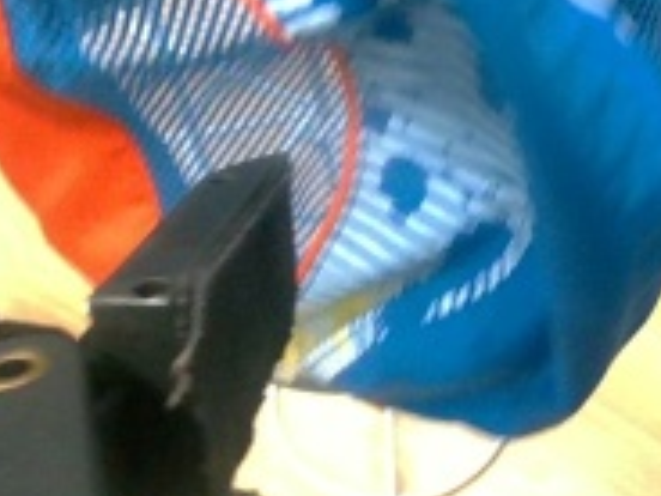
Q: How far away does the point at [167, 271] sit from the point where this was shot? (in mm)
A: About 75 millimeters
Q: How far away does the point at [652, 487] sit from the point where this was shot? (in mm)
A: About 383 millimeters
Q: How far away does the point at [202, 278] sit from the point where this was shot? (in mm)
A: About 74 millimeters
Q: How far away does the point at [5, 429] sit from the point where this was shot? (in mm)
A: About 65 millimeters
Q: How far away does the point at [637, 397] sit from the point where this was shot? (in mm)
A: About 413 millimeters
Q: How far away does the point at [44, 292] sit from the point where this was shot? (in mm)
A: About 520 millimeters
